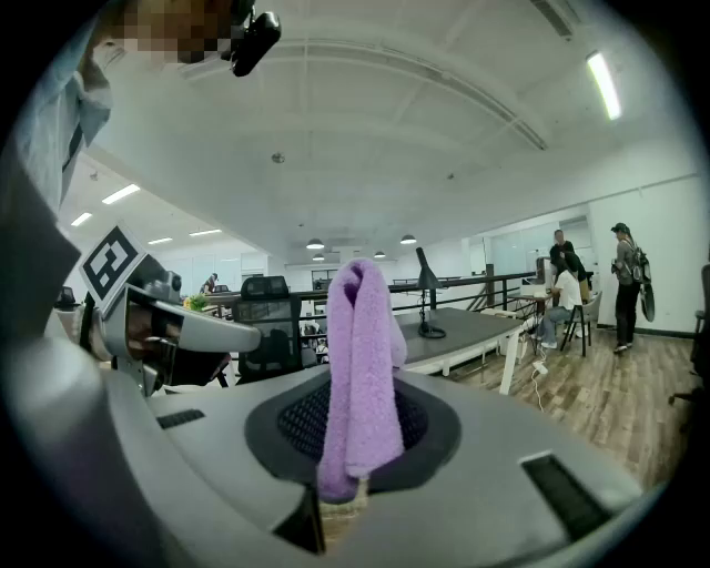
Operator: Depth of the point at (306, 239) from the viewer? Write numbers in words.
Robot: six hundred twenty-one centimetres
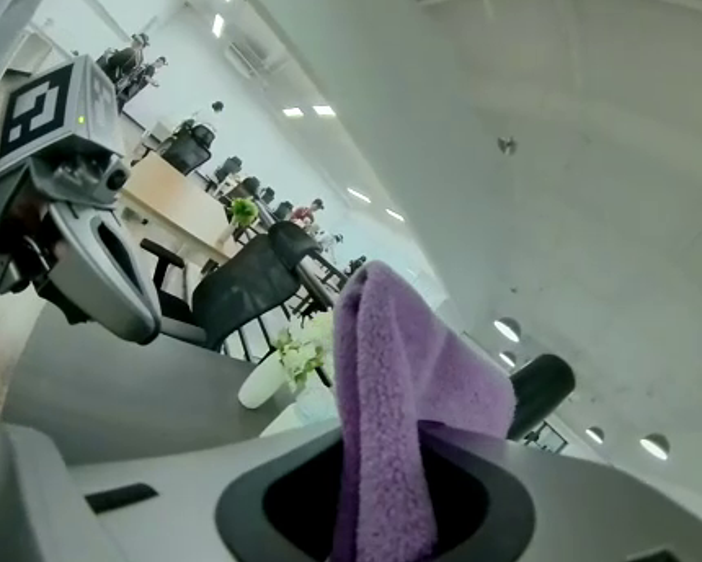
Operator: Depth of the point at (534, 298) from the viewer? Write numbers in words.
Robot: three hundred fifty-three centimetres
